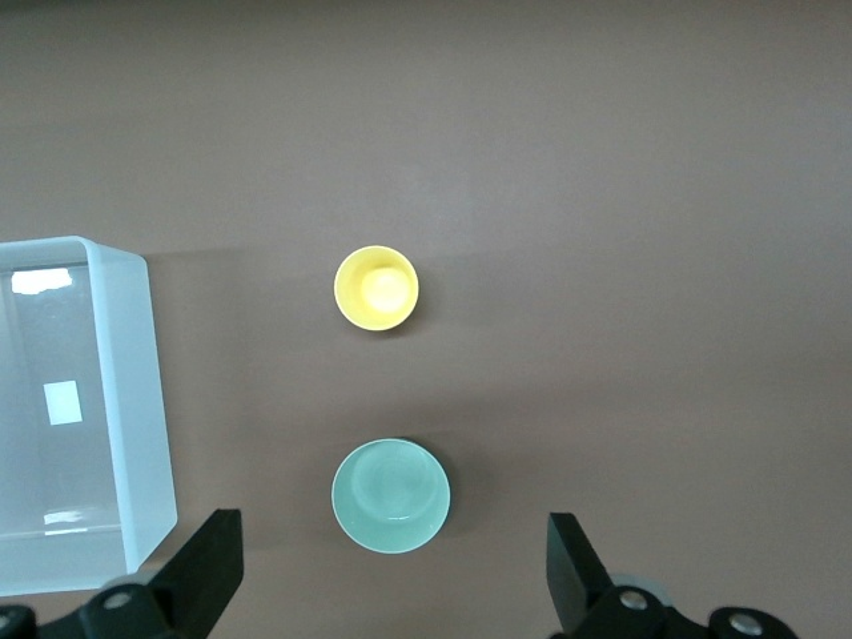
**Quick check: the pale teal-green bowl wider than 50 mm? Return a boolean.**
true

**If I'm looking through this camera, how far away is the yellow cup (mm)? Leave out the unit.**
543

